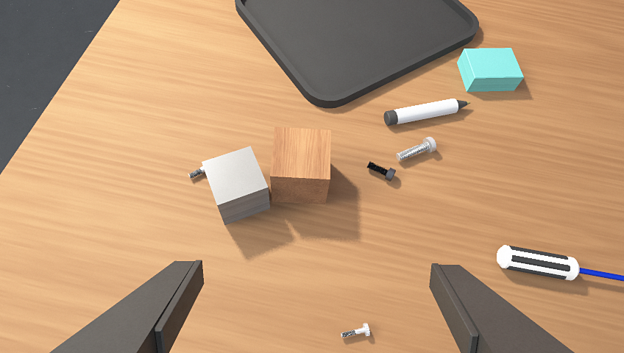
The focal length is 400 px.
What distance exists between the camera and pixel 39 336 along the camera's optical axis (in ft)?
0.972

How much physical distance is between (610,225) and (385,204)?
210mm

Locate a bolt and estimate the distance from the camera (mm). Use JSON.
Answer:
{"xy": [357, 331], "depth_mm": 304}

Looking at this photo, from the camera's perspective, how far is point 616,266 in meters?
0.347

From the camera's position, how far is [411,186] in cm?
37.4

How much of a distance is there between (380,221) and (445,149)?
0.351 feet

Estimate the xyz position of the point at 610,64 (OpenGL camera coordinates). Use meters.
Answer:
(0.352, 0.132, -0.467)

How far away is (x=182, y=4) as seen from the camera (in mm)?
477

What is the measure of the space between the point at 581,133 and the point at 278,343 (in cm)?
37.2

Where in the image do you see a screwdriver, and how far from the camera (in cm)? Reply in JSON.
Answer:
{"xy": [545, 264], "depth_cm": 32.3}

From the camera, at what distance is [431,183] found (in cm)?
37.7

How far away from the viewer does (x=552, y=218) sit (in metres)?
0.366

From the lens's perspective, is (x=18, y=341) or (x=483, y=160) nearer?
(x=18, y=341)

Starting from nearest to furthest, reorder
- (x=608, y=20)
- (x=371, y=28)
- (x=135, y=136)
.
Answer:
(x=135, y=136) → (x=371, y=28) → (x=608, y=20)

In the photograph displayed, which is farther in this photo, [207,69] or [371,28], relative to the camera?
[371,28]

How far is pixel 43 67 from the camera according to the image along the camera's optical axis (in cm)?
143.6

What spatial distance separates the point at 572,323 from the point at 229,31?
0.443 meters

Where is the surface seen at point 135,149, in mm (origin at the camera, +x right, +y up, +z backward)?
(-168, 26, -377)

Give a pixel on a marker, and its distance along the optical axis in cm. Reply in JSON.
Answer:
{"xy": [423, 111], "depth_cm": 40.0}

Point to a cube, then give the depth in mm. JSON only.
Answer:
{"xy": [237, 184], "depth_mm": 318}

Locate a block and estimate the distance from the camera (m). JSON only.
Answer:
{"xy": [300, 165], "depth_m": 0.323}

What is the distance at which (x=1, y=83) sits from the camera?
54.79 inches
